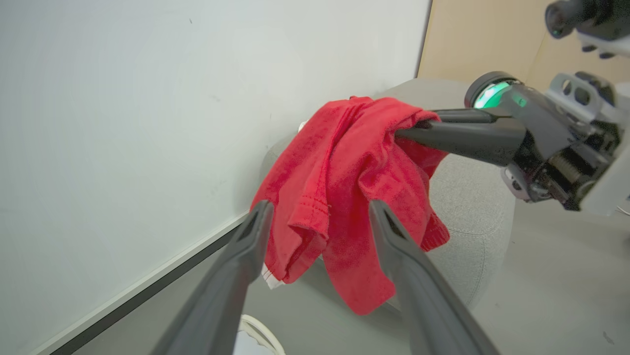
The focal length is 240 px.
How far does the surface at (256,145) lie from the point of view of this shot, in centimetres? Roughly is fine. roughly 73 cm
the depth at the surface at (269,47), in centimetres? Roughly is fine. roughly 64 cm
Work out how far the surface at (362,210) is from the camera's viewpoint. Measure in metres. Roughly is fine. roughly 0.14 m
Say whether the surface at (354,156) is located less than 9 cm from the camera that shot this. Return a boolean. false
